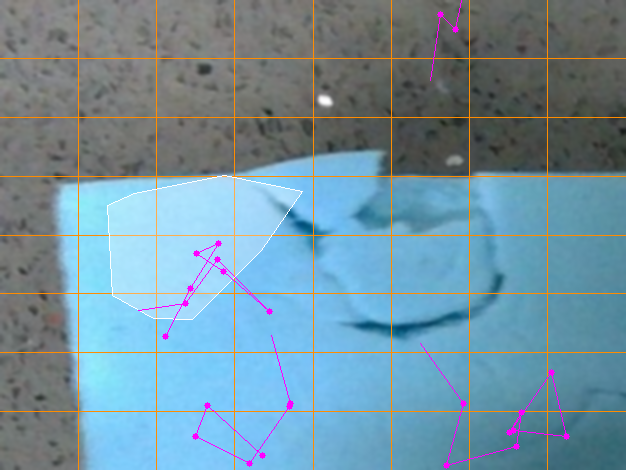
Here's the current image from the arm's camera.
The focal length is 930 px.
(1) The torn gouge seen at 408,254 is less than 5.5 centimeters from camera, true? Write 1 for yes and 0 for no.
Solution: 0
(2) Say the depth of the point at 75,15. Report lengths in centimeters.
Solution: 20.3 centimeters
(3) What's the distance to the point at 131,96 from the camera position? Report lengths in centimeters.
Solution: 20.1 centimeters
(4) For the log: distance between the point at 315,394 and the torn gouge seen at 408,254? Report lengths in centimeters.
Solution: 1.3 centimeters
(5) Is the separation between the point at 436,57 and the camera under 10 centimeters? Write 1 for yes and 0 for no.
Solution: 0
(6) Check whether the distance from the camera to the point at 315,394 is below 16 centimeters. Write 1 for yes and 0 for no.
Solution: 1
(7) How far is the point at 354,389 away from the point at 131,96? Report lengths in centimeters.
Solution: 13.9 centimeters
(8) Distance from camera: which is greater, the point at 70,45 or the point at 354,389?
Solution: the point at 70,45
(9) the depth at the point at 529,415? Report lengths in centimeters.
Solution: 7.2 centimeters
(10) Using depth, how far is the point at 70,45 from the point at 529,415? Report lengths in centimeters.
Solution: 15.6 centimeters
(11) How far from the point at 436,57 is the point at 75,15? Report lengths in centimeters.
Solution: 7.4 centimeters
